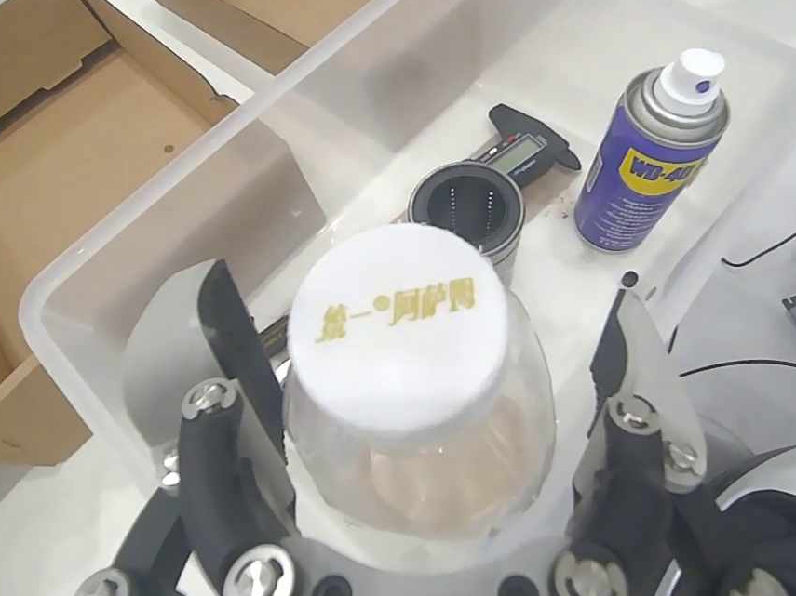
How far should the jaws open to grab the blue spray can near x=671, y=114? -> 4.1 cm
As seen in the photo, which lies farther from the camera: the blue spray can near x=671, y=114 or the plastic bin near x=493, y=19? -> the plastic bin
